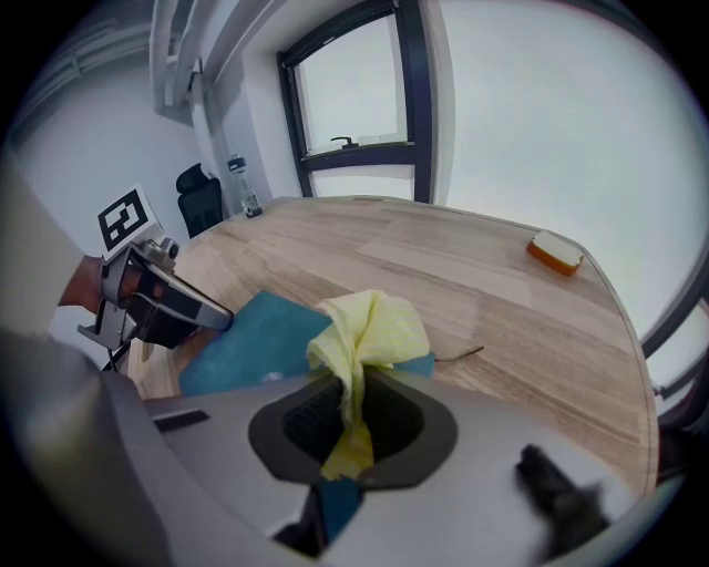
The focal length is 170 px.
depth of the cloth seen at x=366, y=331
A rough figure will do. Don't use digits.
One hundred seven millimetres.

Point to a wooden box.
No wooden box visible.

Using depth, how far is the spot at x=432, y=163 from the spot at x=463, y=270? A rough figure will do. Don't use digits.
Six hundred seventy-one millimetres.

